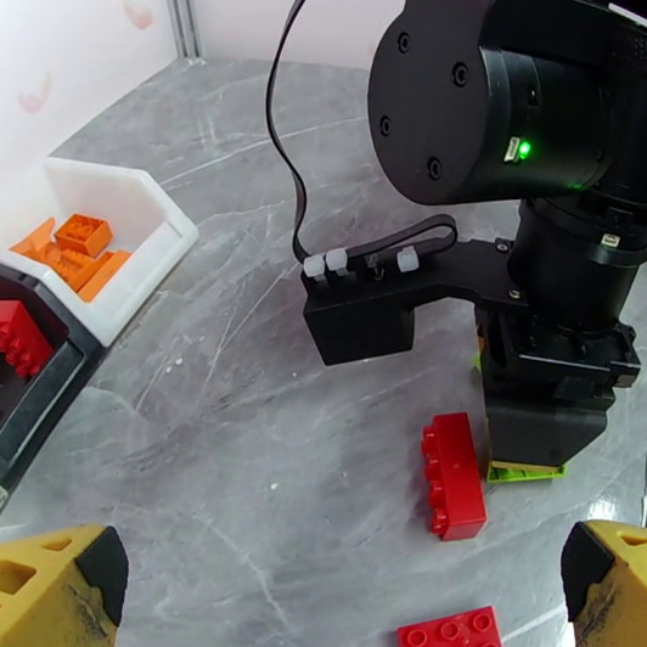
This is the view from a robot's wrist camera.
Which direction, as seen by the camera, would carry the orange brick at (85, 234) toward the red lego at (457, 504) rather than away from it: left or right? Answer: right
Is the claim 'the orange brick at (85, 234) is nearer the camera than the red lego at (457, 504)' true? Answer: no
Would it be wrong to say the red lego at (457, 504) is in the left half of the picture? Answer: yes
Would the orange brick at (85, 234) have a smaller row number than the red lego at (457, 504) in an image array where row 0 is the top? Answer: yes
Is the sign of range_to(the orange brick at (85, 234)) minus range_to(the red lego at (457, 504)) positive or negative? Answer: positive
